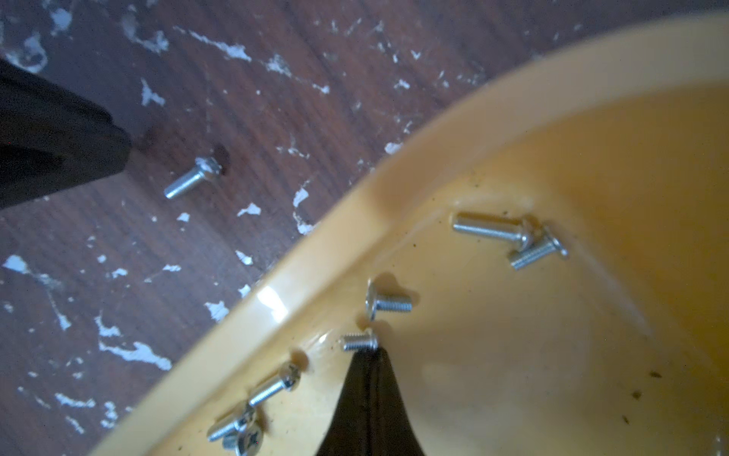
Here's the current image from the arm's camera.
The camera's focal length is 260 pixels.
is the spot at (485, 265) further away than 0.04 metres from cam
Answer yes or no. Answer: Yes.
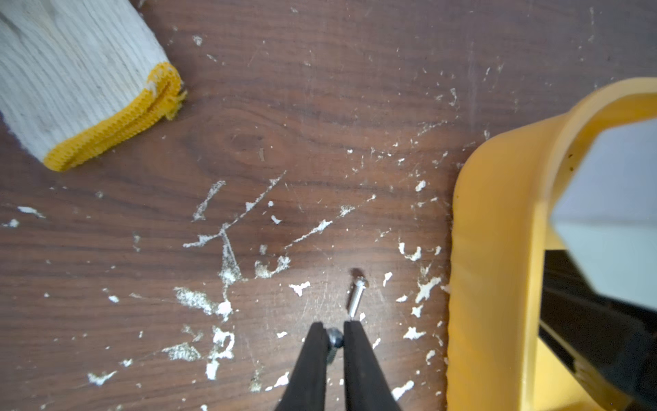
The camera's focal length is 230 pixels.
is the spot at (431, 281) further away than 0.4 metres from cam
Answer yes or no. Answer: No.
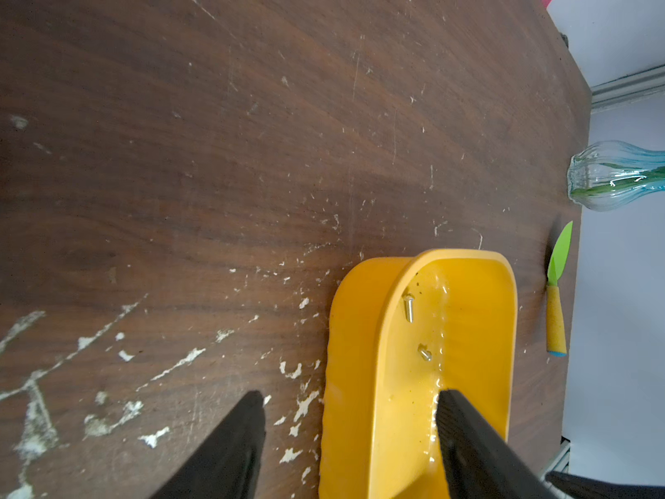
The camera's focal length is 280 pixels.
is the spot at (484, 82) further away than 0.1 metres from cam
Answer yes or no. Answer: Yes.
